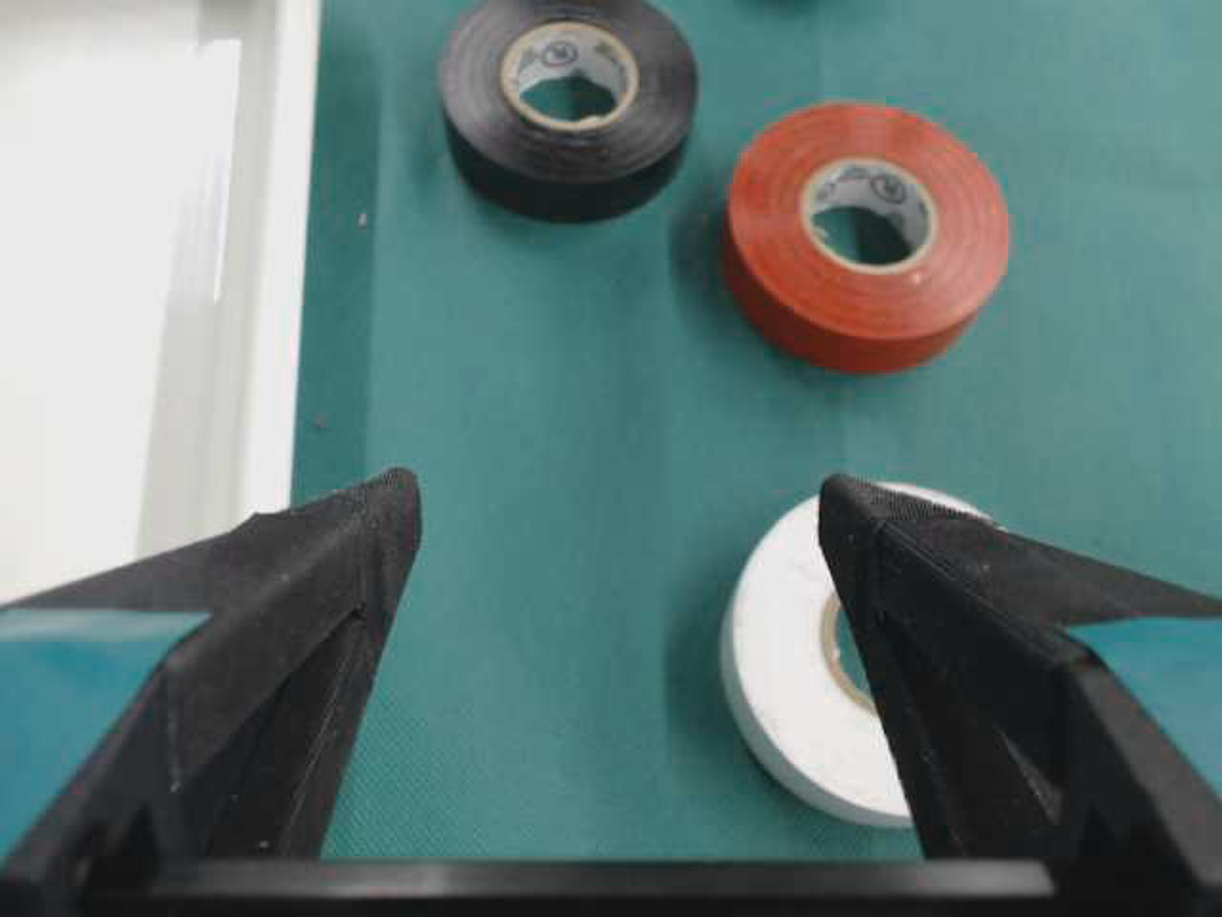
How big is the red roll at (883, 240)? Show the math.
Actual span ~ 7.2 cm
Endpoints: (729, 225), (1006, 252)
Span in the image = sqrt((1006 - 729)**2 + (252 - 225)**2) = 278 px
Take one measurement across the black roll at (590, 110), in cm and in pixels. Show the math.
Actual span ~ 6.7 cm
Endpoints: (445, 110), (694, 110)
Span in the image = 694 - 445 = 249 px
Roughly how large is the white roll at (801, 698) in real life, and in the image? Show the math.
Actual span ~ 6.0 cm
Endpoints: (757, 546), (836, 814)
Span in the image = sqrt((836 - 757)**2 + (814 - 546)**2) = 279 px
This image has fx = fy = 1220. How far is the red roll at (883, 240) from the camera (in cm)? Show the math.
Distance from the camera = focal length * actual span / span in the image = 1220 * 7.2 / 278 = 31.6 cm
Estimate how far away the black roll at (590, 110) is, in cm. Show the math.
Distance from the camera = focal length * actual span / span in the image = 1220 * 6.7 / 249 = 32.8 cm
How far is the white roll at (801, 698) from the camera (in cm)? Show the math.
Distance from the camera = focal length * actual span / span in the image = 1220 * 6.0 / 279 = 26.2 cm
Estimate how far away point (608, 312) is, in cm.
32.3
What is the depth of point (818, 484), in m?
0.307
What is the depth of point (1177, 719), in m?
0.086
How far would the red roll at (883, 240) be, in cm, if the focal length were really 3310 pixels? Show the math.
Distance from the camera = focal length * actual span / span in the image = 3310 * 7.2 / 278 = 85.7 cm
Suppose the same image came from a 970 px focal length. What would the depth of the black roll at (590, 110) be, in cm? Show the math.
Distance from the camera = focal length * actual span / span in the image = 970 * 6.7 / 249 = 26.1 cm
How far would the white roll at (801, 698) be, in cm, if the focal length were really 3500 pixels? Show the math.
Distance from the camera = focal length * actual span / span in the image = 3500 * 6.0 / 279 = 75.3 cm
